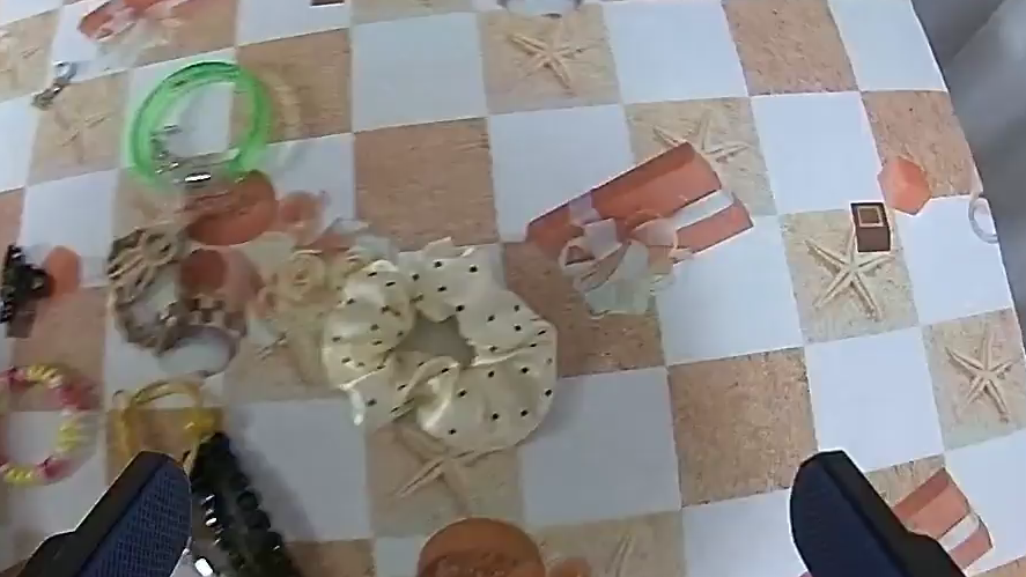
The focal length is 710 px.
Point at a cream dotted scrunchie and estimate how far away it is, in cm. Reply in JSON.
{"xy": [484, 405], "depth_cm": 28.1}
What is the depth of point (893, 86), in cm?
33.7
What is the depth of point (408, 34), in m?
0.358
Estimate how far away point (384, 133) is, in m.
0.341
